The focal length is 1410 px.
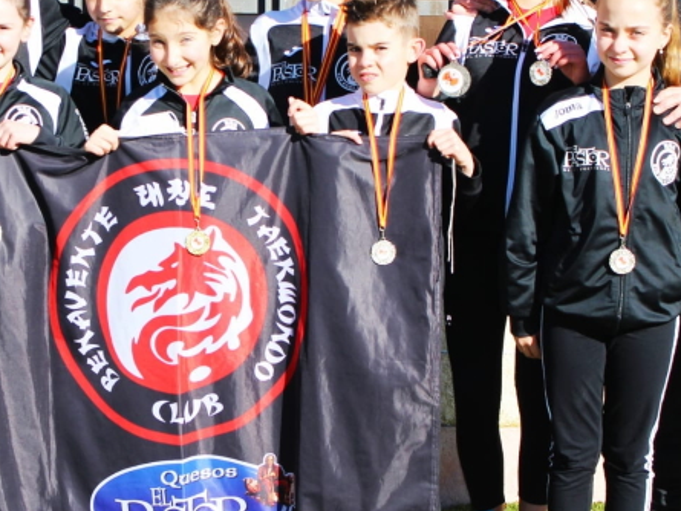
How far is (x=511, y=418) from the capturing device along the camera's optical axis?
5.08m

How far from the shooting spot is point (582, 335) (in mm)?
3706

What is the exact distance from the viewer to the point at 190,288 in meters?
3.74

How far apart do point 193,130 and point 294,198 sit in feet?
1.06

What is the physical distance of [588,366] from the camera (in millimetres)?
3716

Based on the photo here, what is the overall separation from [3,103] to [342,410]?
123cm

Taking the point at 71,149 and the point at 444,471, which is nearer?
the point at 71,149

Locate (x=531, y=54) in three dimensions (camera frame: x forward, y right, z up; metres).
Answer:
(3.85, 0.52, 0.55)

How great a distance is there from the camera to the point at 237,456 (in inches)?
150

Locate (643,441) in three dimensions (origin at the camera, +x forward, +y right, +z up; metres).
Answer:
(3.77, 0.79, -0.48)

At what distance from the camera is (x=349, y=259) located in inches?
147

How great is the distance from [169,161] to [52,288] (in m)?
0.47

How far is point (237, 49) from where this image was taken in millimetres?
3859

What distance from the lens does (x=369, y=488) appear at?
379 centimetres

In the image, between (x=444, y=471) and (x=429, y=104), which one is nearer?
(x=429, y=104)

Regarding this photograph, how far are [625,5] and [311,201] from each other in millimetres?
943

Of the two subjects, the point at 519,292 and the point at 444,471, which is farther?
the point at 444,471

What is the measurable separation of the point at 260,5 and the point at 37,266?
1841mm

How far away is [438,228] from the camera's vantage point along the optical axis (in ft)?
12.2

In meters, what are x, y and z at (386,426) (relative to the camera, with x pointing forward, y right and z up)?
(3.77, 0.12, -0.45)

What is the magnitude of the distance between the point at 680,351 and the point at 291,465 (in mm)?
1177
